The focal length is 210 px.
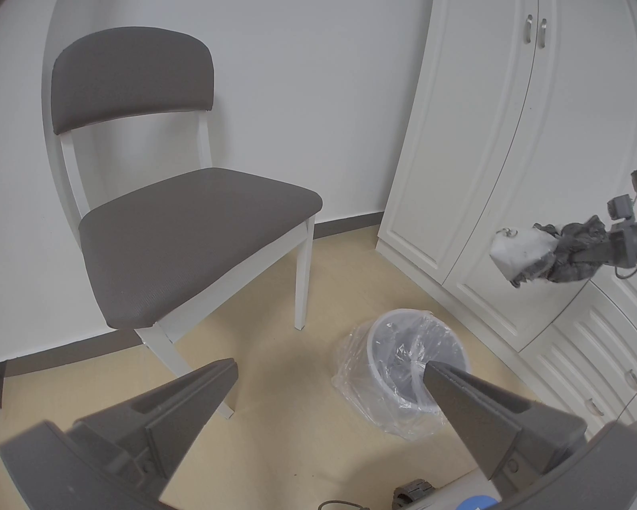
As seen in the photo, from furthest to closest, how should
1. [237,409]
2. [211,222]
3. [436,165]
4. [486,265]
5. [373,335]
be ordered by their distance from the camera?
[436,165]
[486,265]
[237,409]
[373,335]
[211,222]

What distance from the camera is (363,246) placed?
1.09m

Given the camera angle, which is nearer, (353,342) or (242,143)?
(353,342)

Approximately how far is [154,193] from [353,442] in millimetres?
715

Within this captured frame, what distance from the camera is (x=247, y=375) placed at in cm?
50.3

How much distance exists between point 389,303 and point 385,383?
1.669 feet

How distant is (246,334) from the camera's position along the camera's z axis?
1.985 ft

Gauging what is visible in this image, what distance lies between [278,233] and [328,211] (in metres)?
0.77

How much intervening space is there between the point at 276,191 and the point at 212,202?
0.12 m

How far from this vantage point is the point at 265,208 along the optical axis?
325mm

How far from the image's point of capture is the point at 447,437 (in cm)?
37.8

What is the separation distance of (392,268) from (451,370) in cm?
94.9

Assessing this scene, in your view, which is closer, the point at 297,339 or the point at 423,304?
the point at 297,339

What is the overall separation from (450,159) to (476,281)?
449mm

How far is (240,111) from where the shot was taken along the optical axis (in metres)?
0.58

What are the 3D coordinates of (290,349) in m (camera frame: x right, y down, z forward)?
(-0.085, 0.285, 0.583)

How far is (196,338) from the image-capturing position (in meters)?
0.56

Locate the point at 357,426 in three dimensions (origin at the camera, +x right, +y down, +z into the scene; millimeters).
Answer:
(95, 433, 419)

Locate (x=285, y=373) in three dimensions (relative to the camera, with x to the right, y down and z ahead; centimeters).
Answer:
(-9.4, 33.0, 52.1)

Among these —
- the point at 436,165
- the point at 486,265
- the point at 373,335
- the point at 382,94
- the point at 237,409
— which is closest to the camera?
the point at 373,335

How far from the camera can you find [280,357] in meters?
0.56

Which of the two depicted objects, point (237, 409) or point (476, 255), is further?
point (476, 255)

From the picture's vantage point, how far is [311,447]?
1.218ft
